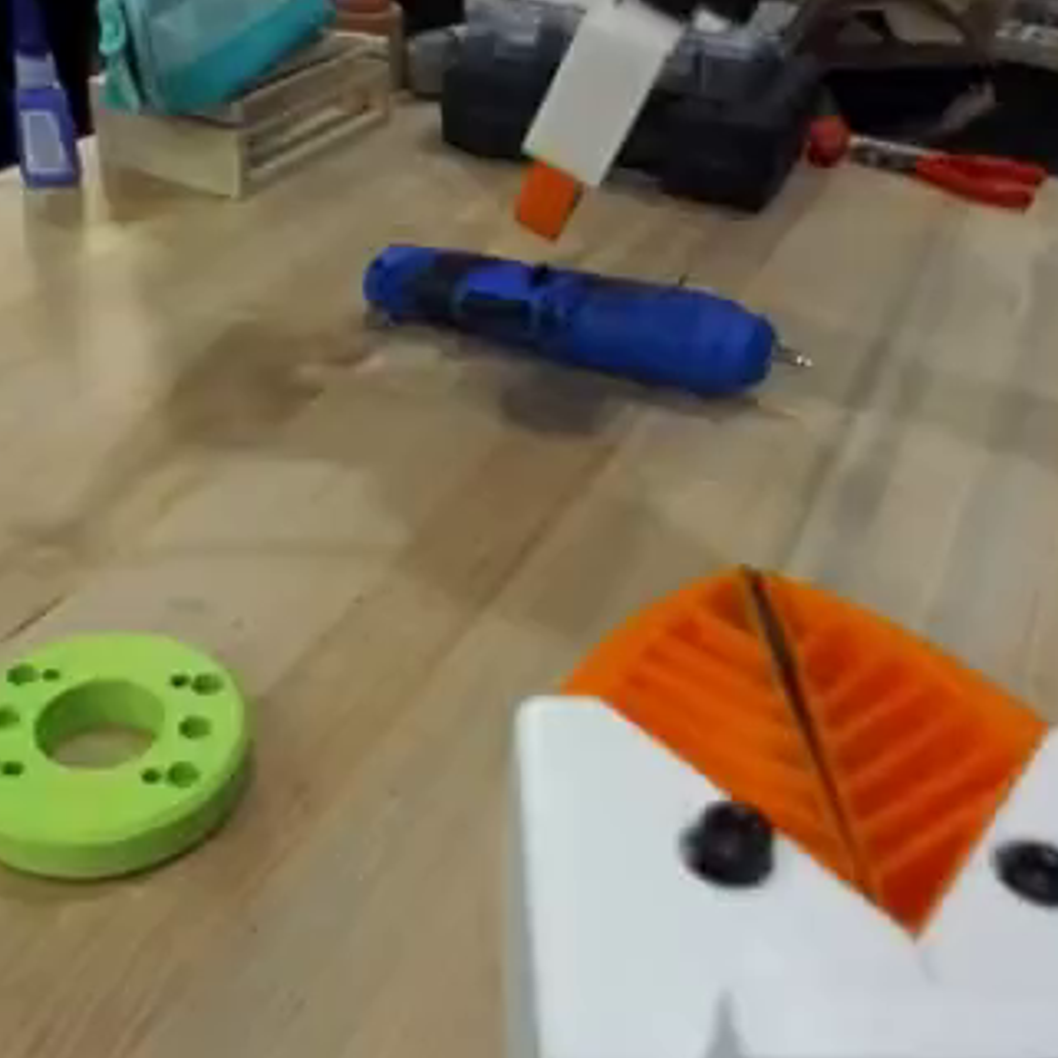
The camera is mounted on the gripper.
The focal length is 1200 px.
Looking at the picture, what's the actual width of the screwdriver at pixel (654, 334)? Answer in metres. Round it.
Best guess: 0.04 metres.
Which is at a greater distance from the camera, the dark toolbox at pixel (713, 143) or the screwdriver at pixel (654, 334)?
It's the dark toolbox.
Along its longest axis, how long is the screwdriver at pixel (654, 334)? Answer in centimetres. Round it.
It's 23 centimetres long.
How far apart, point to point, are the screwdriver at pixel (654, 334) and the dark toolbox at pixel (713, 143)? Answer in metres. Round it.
Looks like 0.26 metres.
